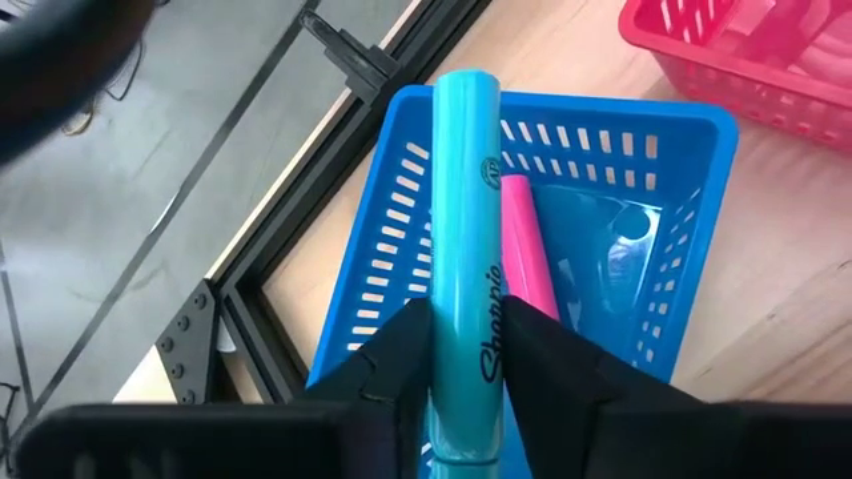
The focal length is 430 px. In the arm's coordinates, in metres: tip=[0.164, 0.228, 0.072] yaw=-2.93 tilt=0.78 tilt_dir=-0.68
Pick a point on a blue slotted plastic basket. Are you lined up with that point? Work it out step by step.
Blue slotted plastic basket: pixel (398, 228)
Spot straight below the gripper: (468, 318)
Offset right in the image ≈ -0.052 m
Offset up in the image ≈ 0.041 m
Image right, in the arm's axes = (cos(yaw), sin(yaw)) = (cos(-2.93), sin(-2.93)) = (-0.978, -0.210)
Image up, in the arm's axes = (-sin(yaw), cos(yaw)) = (0.210, -0.978)
Move = offset right × image right + offset up × image up = -0.052 × (-0.978, -0.210) + 0.041 × (0.210, -0.978) = (0.059, -0.029) m
Goal = tip + move = (0.164, 0.228) + (0.059, -0.029) = (0.223, 0.199) m
Length of the move = √(0.059² + (-0.029)²) = 0.066 m
Lined up (within 0.02 m)? 0.066 ≥ 0.02, so no
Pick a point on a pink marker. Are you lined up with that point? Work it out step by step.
Pink marker: pixel (527, 253)
Spot straight below the gripper: (468, 318)
Offset right in the image ≈ -0.002 m
Offset up in the image ≈ 0.027 m
Image right, in the arm's axes = (cos(yaw), sin(yaw)) = (cos(-2.93), sin(-2.93)) = (-0.978, -0.210)
Image up, in the arm's axes = (-sin(yaw), cos(yaw)) = (0.210, -0.978)
Move = offset right × image right + offset up × image up = -0.002 × (-0.978, -0.210) + 0.027 × (0.210, -0.978) = (0.008, -0.026) m
Goal = tip + move = (0.164, 0.228) + (0.008, -0.026) = (0.172, 0.202) m
Length of the move = √(0.008² + (-0.026)²) = 0.027 m
Lined up (within 0.02 m)? 0.027 ≥ 0.02, so no
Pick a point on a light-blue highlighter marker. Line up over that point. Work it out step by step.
Light-blue highlighter marker: pixel (463, 253)
Spot straight below the gripper: (468, 318)
Offset right in the image ≈ 0.009 m
Offset up in the image ≈ 0.013 m
Image right, in the arm's axes = (cos(yaw), sin(yaw)) = (cos(-2.93), sin(-2.93)) = (-0.978, -0.210)
Image up, in the arm's axes = (-sin(yaw), cos(yaw)) = (0.210, -0.978)
Move = offset right × image right + offset up × image up = 0.009 × (-0.978, -0.210) + 0.013 × (0.210, -0.978) = (-0.006, -0.015) m
Goal = tip + move = (0.164, 0.228) + (-0.006, -0.015) = (0.158, 0.213) m
Length of the move = √((-0.006)² + (-0.015)²) = 0.016 m
Lined up before the move (within 0.02 m)? 0.016 < 0.02, so yes
